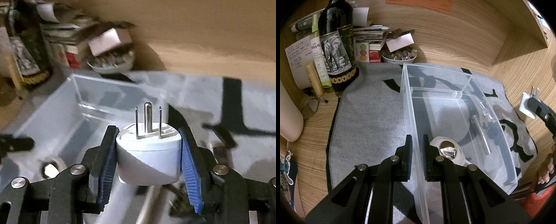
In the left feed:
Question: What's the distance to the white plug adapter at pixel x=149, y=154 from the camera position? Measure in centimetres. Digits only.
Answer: 10.7

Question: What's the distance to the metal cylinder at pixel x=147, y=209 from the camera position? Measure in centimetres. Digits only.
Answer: 21.3

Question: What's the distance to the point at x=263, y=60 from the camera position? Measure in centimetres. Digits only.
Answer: 36.3

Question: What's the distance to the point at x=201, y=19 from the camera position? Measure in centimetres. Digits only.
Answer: 36.3

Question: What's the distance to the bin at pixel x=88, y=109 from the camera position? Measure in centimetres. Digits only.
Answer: 35.1

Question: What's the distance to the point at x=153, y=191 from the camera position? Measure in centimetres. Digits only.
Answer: 22.8

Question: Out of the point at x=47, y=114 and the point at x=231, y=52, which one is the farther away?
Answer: point at x=231, y=52

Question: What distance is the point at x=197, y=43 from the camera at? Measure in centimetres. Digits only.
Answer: 40.2

